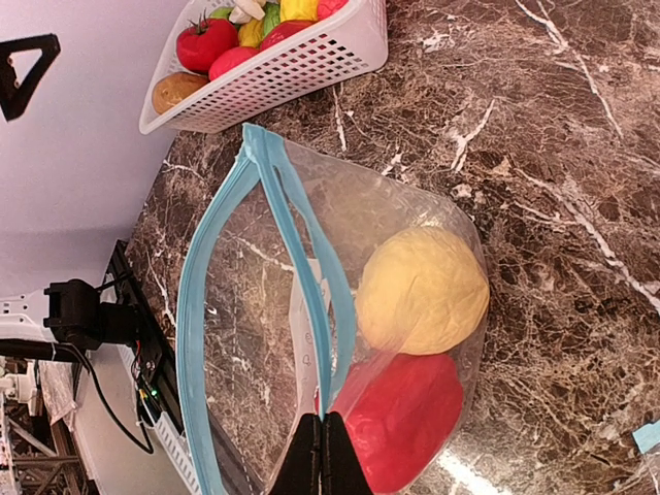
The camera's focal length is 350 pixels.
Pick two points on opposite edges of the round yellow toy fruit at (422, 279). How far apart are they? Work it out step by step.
Real size ≈ 7.2 cm
Endpoints: (422, 227), (422, 354)
Size in pixels = 354 − 227 = 127 px
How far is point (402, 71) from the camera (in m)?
0.302
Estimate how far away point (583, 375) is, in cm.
17.1
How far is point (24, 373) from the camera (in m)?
0.942
